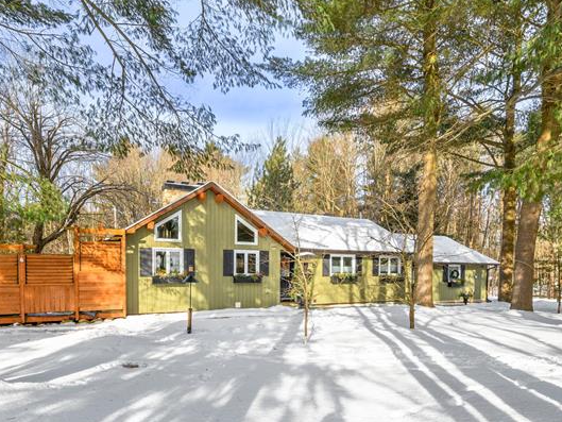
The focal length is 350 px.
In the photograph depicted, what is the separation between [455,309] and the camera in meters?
12.0

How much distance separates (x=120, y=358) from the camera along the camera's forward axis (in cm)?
560

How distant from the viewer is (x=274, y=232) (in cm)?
1320

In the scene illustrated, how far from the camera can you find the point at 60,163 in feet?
40.0

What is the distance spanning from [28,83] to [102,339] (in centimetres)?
515

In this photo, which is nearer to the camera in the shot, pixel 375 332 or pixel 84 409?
pixel 84 409

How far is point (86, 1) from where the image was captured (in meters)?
5.40

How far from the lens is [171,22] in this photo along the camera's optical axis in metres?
6.17

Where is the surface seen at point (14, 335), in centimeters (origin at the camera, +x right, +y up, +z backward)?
(-613, -287, -804)

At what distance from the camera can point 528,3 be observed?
5.03 m

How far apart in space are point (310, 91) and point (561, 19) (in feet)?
28.8

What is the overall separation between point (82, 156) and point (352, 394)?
12202 mm

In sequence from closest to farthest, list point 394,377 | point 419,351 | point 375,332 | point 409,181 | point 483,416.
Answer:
point 483,416 < point 394,377 < point 419,351 < point 375,332 < point 409,181

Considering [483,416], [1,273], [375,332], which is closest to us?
[483,416]

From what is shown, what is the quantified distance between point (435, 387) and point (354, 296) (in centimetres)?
1134

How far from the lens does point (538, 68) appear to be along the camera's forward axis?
5195 mm

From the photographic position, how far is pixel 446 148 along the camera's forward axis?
1283 cm

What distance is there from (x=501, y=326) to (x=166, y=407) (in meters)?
7.99

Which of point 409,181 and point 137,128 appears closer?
point 137,128

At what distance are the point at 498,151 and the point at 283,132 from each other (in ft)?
48.0

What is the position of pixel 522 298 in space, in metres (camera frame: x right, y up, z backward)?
(7.76, -2.81, -11.23)

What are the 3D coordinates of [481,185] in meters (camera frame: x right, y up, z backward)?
(3.92, 0.49, -6.94)

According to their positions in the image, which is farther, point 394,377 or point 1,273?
point 1,273
